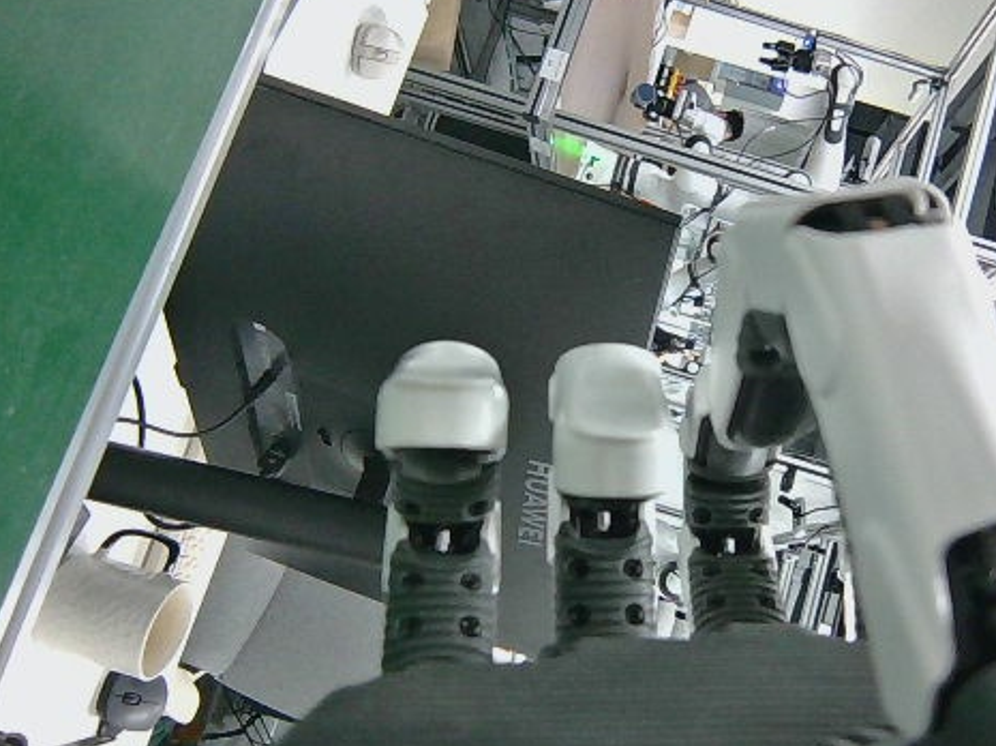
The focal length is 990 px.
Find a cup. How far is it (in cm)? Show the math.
Pixel: (121, 616)
Endpoints: (98, 663), (135, 569)
Apparent span = √((135 - 98)² + (663 - 569)²) = 101 px
Real span ≈ 7.7 cm
Distance from the camera = focal length · real span / apparent span = 990 · 7.7 / 101 = 75.5 cm
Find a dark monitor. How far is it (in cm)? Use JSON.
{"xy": [358, 239], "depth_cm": 55.4}
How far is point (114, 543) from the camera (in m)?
0.870
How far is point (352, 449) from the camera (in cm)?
69.1
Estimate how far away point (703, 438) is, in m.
0.173
